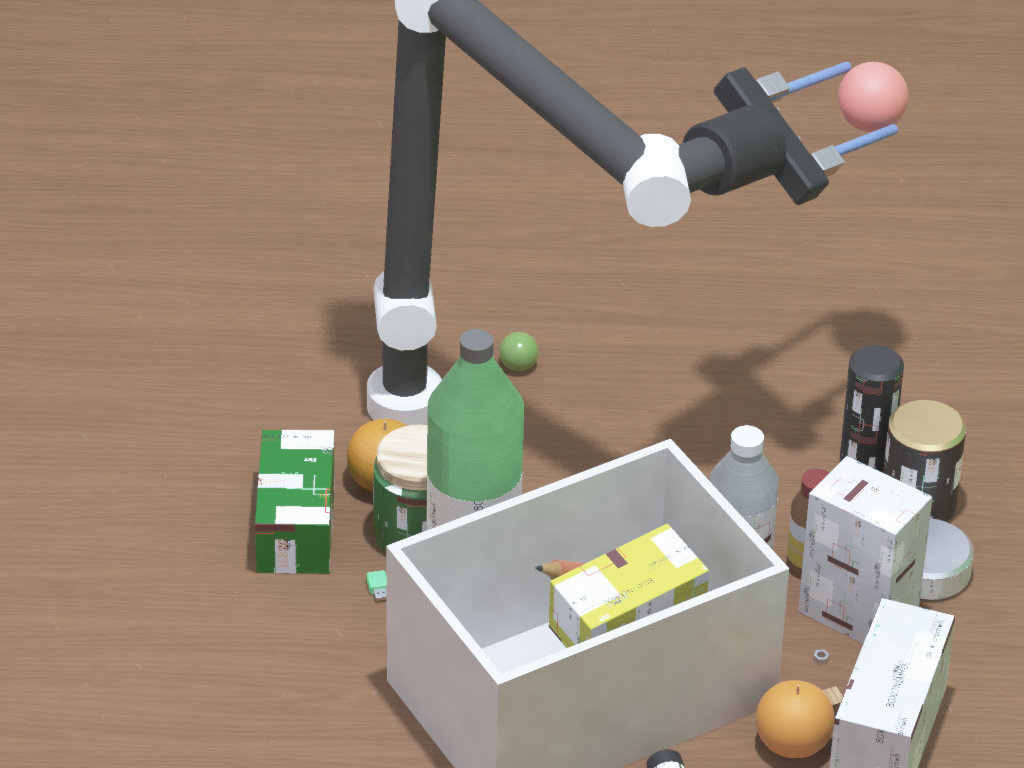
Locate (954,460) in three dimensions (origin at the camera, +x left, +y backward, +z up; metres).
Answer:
(-0.423, -3.652, -0.073)

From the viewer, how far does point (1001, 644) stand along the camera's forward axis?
141.15 inches

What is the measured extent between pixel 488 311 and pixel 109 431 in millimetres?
423

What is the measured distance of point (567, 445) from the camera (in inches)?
149.13

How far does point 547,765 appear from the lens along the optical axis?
3397 millimetres

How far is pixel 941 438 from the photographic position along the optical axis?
3.639 metres

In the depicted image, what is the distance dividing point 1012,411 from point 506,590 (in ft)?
2.019

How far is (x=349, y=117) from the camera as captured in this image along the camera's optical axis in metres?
4.194

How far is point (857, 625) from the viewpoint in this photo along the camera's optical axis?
357.2 cm

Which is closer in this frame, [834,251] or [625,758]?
[625,758]

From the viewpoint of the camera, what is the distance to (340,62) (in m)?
4.271

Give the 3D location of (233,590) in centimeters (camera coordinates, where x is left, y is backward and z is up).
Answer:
(26.4, -362.2, -19.6)

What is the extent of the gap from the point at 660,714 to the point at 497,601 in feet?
0.656

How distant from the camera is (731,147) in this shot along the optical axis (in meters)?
3.448

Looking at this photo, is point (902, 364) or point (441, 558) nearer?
point (441, 558)

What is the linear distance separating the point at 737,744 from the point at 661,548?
0.636 feet

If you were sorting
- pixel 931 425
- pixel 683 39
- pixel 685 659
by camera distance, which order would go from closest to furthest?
1. pixel 685 659
2. pixel 931 425
3. pixel 683 39
